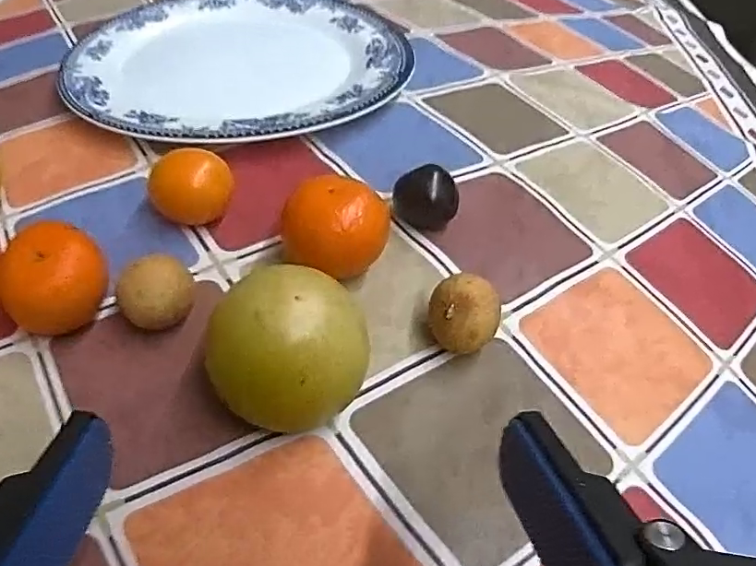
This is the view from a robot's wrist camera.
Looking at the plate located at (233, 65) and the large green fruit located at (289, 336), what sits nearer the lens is the large green fruit.
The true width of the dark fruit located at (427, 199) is 2.7 centimeters.
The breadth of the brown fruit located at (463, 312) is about 2.5 centimeters.
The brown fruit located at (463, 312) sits 18.2 centimeters from the camera.
